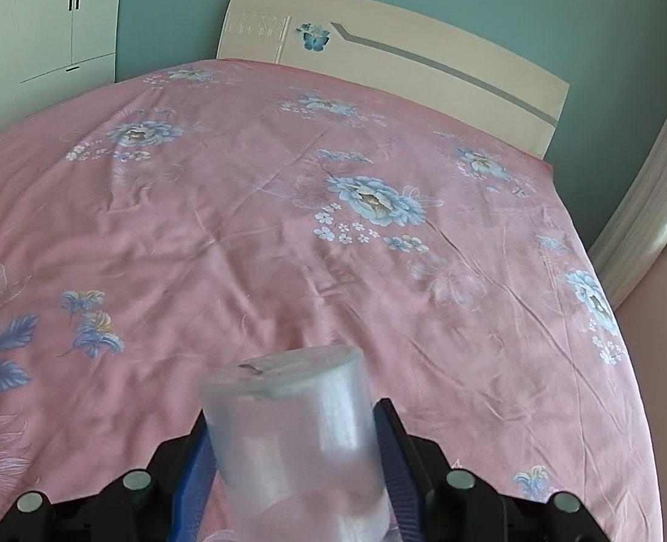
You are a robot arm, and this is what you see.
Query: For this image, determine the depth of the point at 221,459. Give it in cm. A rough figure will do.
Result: 9
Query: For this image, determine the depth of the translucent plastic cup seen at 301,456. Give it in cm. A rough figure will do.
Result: 9
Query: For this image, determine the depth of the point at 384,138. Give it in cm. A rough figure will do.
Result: 118
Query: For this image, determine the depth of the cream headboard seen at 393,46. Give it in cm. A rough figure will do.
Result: 160
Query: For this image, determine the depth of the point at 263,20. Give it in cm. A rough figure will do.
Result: 165
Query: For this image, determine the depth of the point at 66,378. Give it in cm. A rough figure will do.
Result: 32
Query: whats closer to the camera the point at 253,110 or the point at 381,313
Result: point at 381,313
